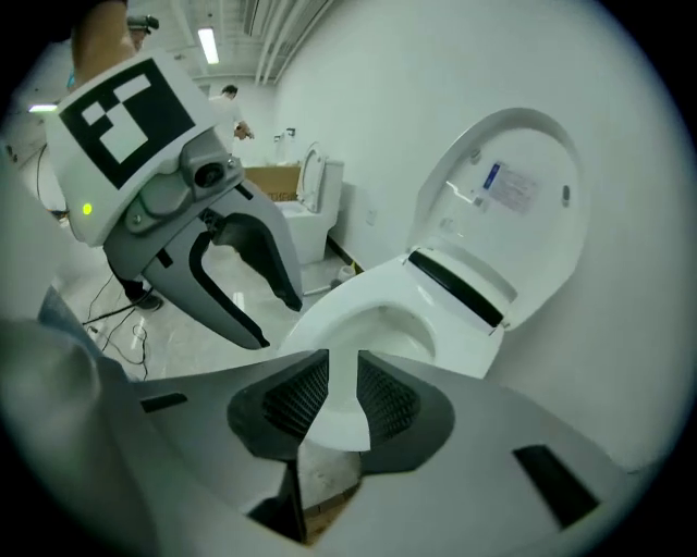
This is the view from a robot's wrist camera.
Judging by eye, the surface at [314, 220] is 108.1 cm from the camera.
The camera is separated from the surface at [335, 144] by 110.7 cm.
From the viewpoint of this photo, the surface at [485, 344] is 29.5 cm away.
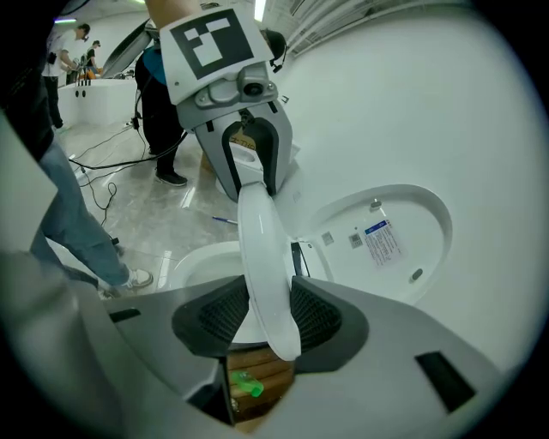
Judging by eye, the surface at [340, 280] is 41.7 cm from the camera.
The camera is separated from the surface at [381, 251] by 35.1 cm.
From the viewpoint of this photo, the surface at [333, 207] is 49.2 cm away.
